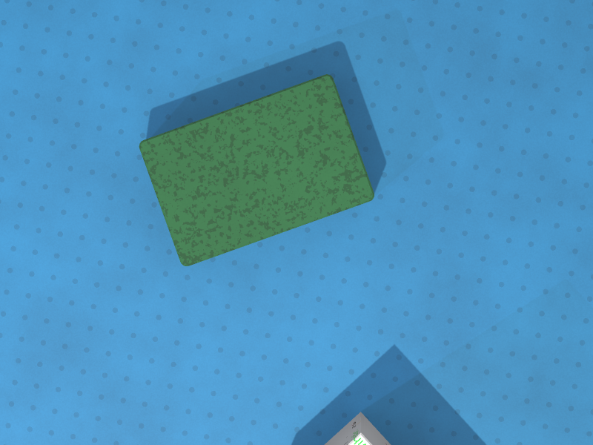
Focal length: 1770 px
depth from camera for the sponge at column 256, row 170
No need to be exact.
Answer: Roughly 95 centimeters.
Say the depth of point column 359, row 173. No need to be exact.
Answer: Somewhere near 95 centimeters.
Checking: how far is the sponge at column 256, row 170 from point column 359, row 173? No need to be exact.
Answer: Estimated: 5 centimeters.
